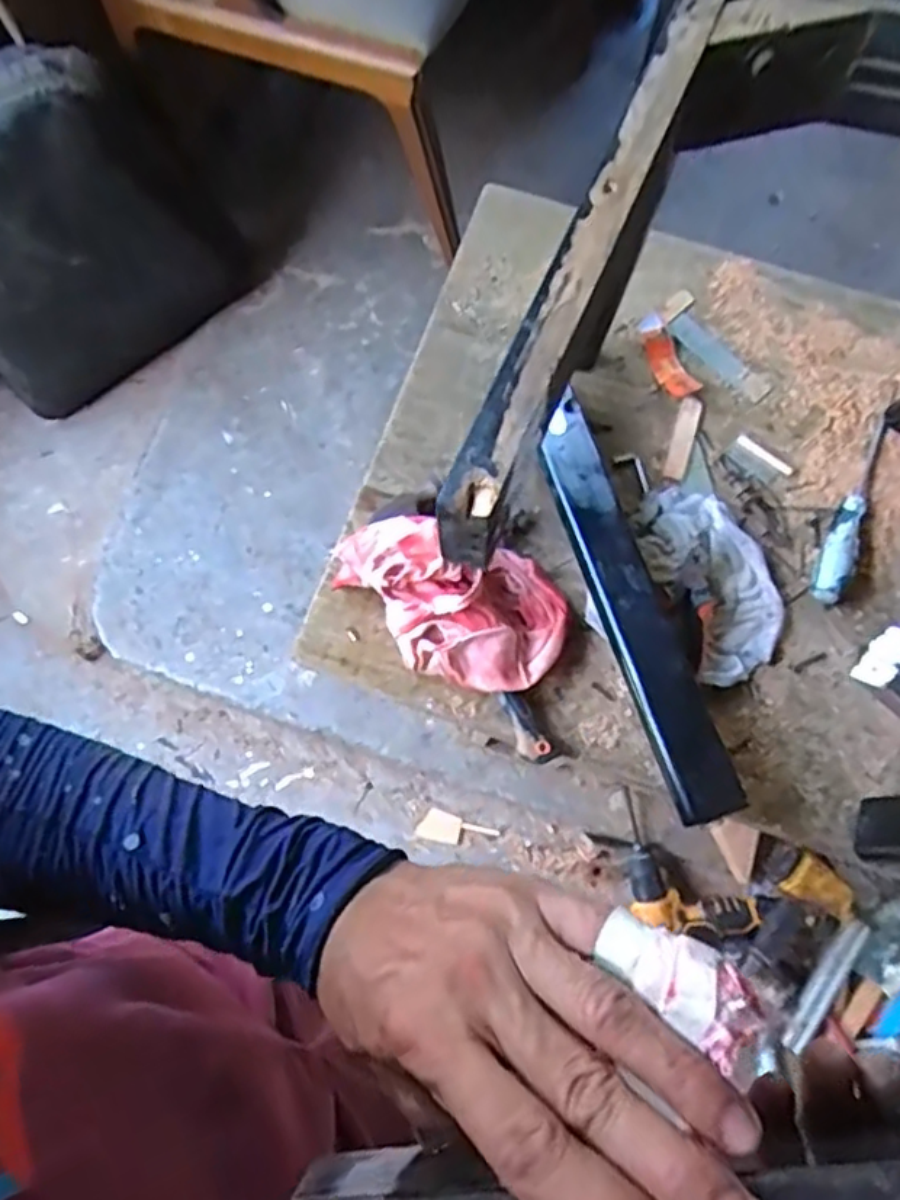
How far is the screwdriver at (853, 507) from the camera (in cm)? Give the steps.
Opposite edges: (894, 401), (825, 606)
True size across the view ≈ 20.2 cm
Apparent size = √((894 - 825)² + (606 - 401)²) = 216 px
Focal length ≈ 820 px
Depth = focal length × true size / apparent size = 820 × 20.2 / 216 = 76.7 cm
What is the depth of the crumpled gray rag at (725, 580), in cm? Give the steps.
Opposite edges: (669, 485), (757, 671)
True size across the view ≈ 18.6 cm
Apparent size = √((757 - 669)² + (671 - 485)²) = 206 px
Depth = focal length × true size / apparent size = 820 × 18.6 / 206 = 74.0 cm
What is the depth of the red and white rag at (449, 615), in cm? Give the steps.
Opposite edges: (332, 557), (561, 654)
True size across the view ≈ 21.6 cm
Apparent size = √((561 - 332)² + (654 - 557)²) = 249 px
Depth = focal length × true size / apparent size = 820 × 21.6 / 249 = 71.1 cm
